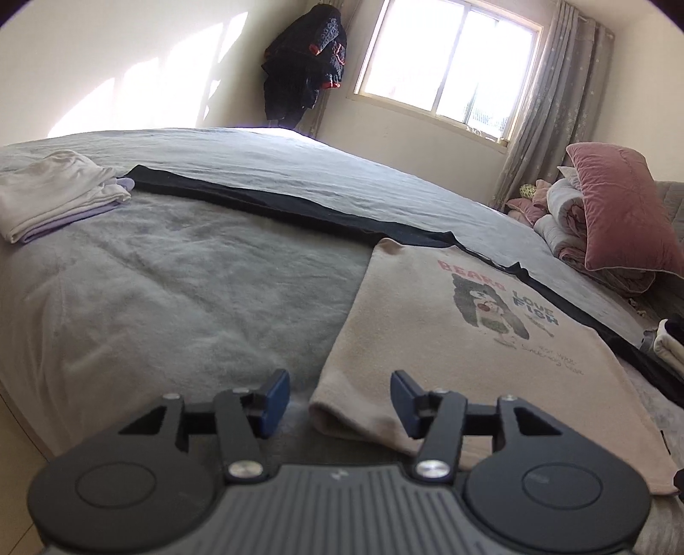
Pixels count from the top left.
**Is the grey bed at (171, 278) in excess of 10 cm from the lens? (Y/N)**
Y

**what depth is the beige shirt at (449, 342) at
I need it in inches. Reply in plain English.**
The beige shirt at (449, 342) lies at roughly 9.9 in from the camera.

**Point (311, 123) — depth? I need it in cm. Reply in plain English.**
The distance from the camera to point (311, 123) is 247.1 cm.

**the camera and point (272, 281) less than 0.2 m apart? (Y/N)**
N

